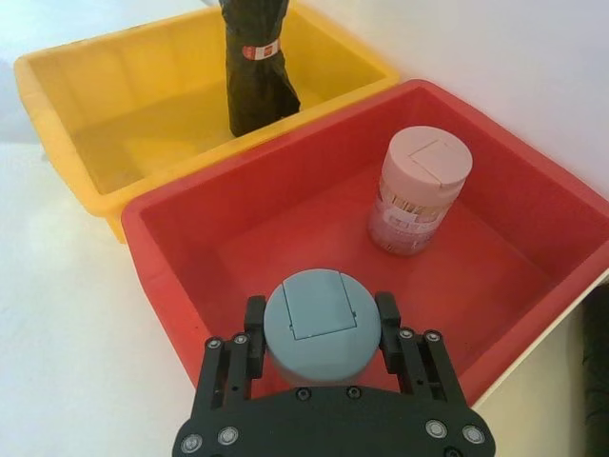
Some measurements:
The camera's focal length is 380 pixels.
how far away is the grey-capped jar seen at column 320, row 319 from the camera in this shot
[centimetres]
About 15.8 centimetres.
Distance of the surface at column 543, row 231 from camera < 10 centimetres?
No.
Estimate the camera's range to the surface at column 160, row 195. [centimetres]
About 20.6 centimetres.
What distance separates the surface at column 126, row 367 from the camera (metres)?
About 0.224 metres.
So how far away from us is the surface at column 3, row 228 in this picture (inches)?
About 10.8 inches.
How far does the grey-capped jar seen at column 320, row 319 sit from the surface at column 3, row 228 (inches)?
About 10.3 inches.
